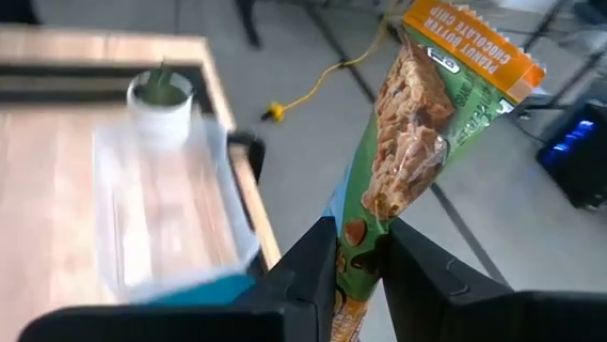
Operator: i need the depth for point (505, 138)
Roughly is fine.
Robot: ~2.5 m
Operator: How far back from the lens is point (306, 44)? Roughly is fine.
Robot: ~2.6 m
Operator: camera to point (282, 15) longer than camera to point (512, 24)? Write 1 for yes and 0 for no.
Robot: 0
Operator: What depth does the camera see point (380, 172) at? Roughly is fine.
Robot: ~0.1 m
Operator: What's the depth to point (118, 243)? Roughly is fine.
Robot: ~0.4 m
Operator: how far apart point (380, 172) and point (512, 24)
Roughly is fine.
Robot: ~4.9 m
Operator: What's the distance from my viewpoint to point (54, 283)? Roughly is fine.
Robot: ~0.3 m
